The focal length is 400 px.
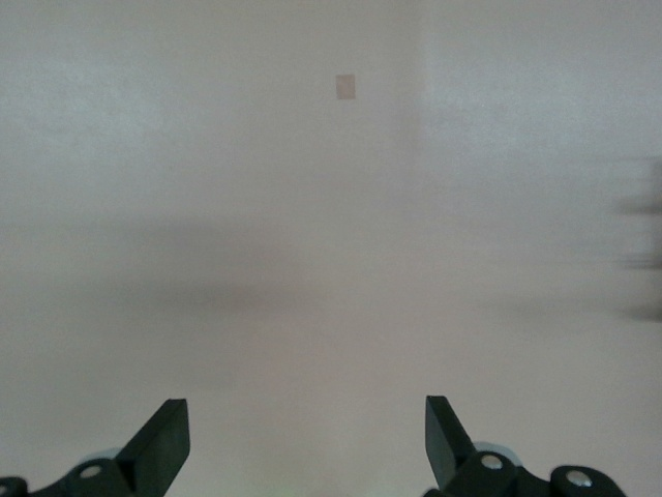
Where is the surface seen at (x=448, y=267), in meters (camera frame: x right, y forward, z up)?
(0.157, 0.552, -0.020)

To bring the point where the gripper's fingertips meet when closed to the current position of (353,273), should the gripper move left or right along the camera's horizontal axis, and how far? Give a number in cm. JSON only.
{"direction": "right", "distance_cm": 3.7}

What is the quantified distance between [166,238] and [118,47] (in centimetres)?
24.8

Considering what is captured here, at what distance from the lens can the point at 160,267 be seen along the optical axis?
0.560m

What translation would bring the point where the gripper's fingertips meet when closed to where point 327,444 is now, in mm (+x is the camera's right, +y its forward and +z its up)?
(0, 450, -233)

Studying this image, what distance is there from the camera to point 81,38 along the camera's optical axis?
50.0 centimetres

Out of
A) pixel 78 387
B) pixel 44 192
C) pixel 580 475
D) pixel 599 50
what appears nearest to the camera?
pixel 580 475

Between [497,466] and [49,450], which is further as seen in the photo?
[49,450]

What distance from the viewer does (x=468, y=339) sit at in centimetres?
57.3

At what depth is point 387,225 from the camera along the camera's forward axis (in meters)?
0.541

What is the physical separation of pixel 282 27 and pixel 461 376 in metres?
0.531

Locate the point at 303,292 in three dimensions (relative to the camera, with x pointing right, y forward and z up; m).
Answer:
(-0.043, 0.564, -0.055)

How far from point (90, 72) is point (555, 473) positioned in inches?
24.37

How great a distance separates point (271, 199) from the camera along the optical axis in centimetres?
53.7

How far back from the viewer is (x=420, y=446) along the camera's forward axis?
611mm

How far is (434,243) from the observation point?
54.5 cm

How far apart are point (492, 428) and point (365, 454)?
19.7 centimetres

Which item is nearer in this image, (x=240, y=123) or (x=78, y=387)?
(x=240, y=123)

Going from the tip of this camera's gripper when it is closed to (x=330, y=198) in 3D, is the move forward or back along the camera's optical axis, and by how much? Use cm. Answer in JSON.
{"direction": "forward", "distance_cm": 37.1}

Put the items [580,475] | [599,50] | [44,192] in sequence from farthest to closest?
[44,192], [599,50], [580,475]

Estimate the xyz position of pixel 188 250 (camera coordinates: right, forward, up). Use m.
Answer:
(-0.201, 0.554, 0.004)

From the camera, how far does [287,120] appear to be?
51.5 centimetres

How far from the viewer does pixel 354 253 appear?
21.67 inches

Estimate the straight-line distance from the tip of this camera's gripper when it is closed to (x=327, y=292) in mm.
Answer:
399

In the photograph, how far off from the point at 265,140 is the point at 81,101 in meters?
0.244

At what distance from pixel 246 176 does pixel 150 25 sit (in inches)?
8.56
